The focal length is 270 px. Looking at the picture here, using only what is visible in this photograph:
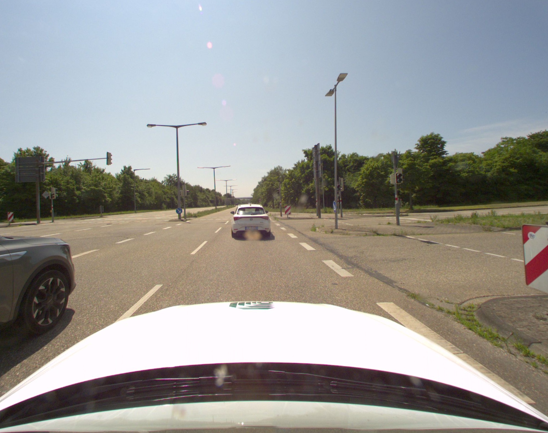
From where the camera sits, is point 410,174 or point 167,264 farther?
point 410,174

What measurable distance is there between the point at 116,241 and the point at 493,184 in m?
52.8

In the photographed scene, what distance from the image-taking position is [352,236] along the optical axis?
1124cm

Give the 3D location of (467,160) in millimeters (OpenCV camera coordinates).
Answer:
(28734, -8362, 43068)

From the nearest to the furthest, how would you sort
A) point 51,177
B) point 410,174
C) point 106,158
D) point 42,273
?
1. point 42,273
2. point 106,158
3. point 410,174
4. point 51,177

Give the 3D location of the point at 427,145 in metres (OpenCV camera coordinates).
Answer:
(22.78, -10.57, 42.11)

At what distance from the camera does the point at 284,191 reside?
51.0m

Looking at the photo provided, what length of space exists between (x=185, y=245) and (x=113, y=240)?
4.01 metres

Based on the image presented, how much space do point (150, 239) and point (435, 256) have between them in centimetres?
1016

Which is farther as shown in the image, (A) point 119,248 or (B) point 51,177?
(B) point 51,177

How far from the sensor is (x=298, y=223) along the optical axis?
1853cm

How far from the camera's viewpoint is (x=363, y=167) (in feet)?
141

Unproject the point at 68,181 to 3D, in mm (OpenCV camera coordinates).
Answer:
(-34074, -5692, 40756)

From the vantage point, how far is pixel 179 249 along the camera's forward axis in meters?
8.74

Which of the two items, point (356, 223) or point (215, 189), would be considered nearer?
point (356, 223)

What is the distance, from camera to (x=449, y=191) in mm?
42123

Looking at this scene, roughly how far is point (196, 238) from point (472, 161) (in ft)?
154

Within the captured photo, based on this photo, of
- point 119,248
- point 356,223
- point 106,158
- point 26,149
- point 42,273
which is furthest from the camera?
point 26,149

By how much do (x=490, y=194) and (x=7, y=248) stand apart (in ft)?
178

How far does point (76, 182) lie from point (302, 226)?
156 feet

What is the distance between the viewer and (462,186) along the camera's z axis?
4292 cm

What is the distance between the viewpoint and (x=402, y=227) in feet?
47.2

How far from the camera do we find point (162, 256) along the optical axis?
7610 millimetres
